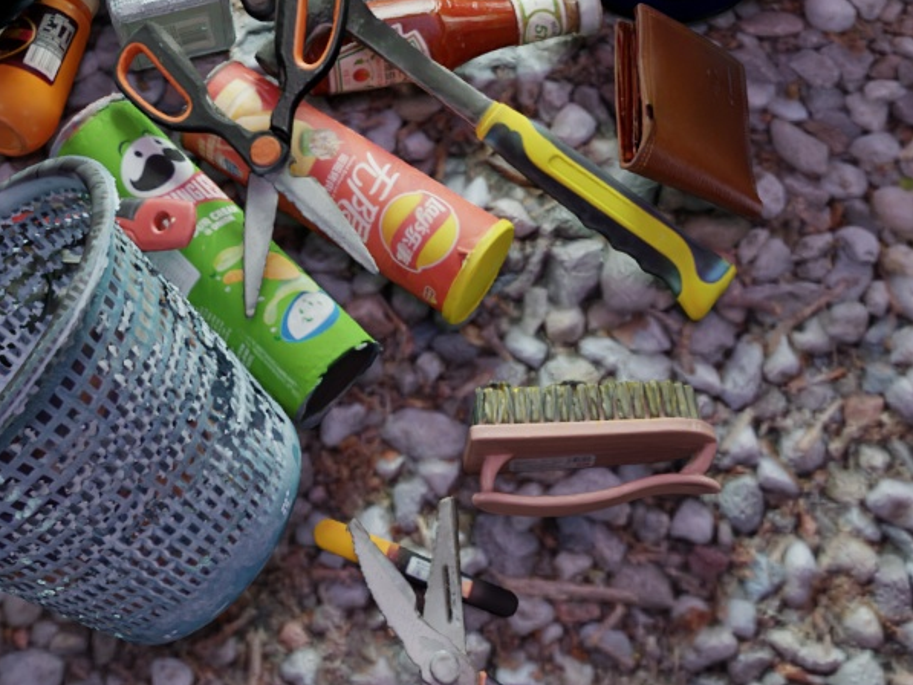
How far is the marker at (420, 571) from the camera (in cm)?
80.8
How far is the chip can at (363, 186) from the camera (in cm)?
88.5
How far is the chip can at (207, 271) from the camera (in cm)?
86.7
